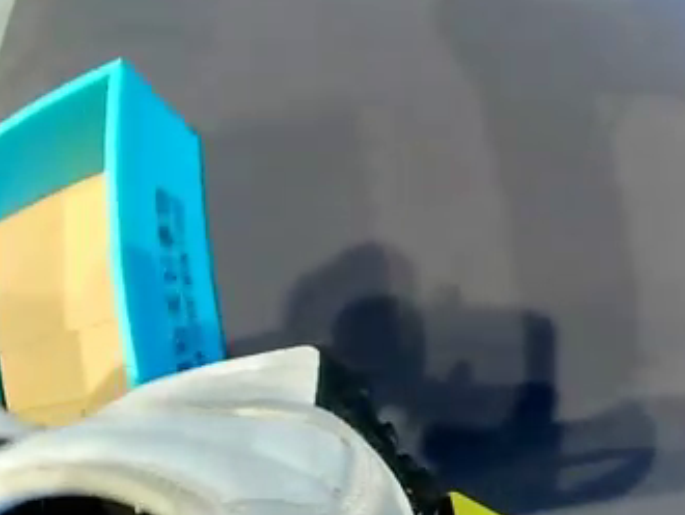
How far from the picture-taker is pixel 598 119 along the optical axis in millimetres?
355

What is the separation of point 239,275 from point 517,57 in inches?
12.77

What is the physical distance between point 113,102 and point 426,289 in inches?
10.63

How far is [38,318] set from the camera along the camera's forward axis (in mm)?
369

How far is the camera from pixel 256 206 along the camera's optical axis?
1.206 feet

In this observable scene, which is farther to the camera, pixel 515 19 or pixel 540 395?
pixel 515 19

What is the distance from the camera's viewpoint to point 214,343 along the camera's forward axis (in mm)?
333

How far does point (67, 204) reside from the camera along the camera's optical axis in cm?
38.1

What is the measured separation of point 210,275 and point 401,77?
0.781ft

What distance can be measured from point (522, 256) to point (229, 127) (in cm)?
28.0

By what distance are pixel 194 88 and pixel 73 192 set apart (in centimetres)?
15.5

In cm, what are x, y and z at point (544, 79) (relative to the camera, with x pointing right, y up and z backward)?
(18.3, 17.7, -36.5)

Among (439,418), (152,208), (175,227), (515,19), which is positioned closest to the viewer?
(152,208)

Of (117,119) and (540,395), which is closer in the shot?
(117,119)

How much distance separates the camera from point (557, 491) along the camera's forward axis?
0.312 metres

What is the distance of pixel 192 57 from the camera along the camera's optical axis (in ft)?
1.302

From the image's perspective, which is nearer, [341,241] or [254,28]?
[341,241]

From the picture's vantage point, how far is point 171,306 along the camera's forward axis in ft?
0.895

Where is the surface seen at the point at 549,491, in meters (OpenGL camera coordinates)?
(0.177, -0.202, -0.313)

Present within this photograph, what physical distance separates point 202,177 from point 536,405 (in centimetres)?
35.0

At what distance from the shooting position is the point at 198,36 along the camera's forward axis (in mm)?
400

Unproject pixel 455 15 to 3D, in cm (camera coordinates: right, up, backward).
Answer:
(10.0, 24.6, -38.1)

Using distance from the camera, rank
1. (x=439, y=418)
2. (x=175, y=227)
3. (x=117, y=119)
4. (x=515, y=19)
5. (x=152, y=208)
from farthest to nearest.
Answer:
(x=515, y=19) > (x=439, y=418) > (x=175, y=227) > (x=152, y=208) > (x=117, y=119)
